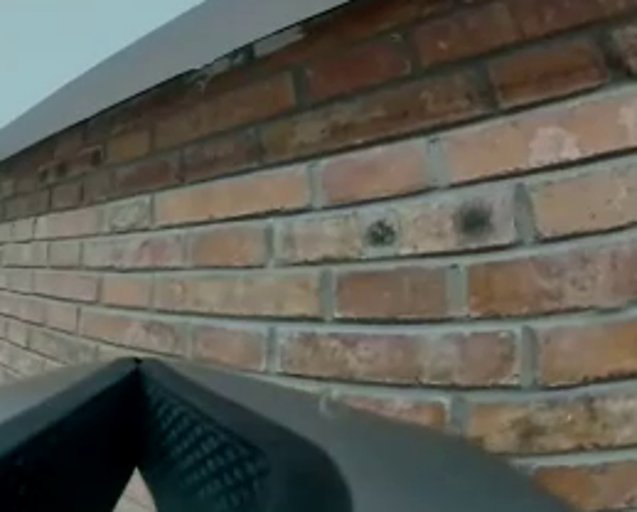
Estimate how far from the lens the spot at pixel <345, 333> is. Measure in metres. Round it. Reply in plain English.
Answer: The camera is separated from the spot at pixel <345, 333> by 0.40 m.
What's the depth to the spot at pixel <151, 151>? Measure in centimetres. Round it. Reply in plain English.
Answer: Relative to the camera, the spot at pixel <151, 151> sits at a depth of 50 cm.
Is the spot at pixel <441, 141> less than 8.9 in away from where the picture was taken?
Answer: no
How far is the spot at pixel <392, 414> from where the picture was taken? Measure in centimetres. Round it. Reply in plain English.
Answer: From the lens, the spot at pixel <392, 414> is about 38 cm away.
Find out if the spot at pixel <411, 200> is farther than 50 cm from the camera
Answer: no
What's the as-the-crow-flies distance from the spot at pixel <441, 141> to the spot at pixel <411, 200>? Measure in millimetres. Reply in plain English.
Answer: The real-world distance between the spot at pixel <441, 141> and the spot at pixel <411, 200> is approximately 61 mm.
